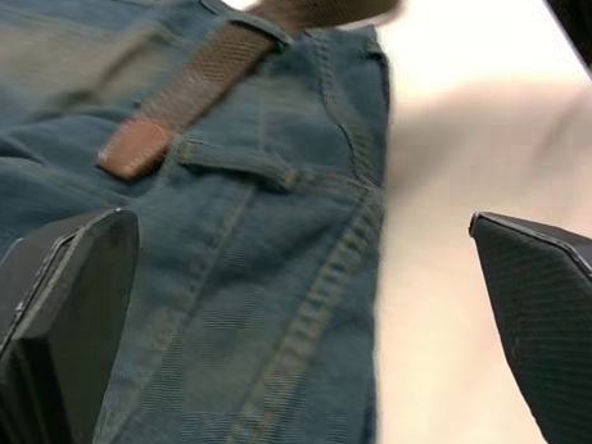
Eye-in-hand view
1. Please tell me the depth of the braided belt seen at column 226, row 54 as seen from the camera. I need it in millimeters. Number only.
333
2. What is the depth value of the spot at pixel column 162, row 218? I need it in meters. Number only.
0.233
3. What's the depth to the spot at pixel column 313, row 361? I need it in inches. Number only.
7.8
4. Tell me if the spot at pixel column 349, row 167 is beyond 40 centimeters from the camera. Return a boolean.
false
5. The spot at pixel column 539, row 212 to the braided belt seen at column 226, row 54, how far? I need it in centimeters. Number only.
21.6
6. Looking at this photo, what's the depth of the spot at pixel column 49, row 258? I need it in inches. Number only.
2.7
